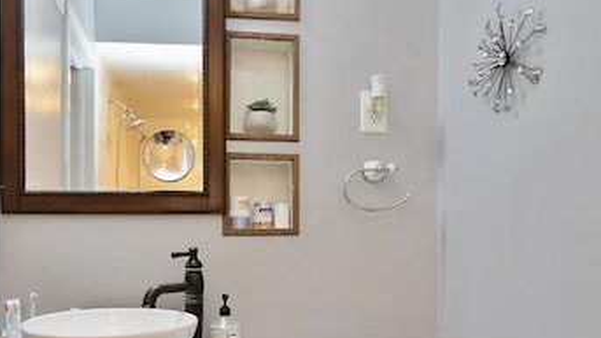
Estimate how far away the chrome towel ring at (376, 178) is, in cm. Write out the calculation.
Opposite edges: (341, 188), (413, 187)
Actual size ≈ 23.0 cm
Size in pixels = √((413 − 341)² + (188 − 187)²) = 72 px
Focal length ≈ 490 px
Depth = focal length × actual size / size in pixels = 490 × 23.0 / 72 = 156.5 cm
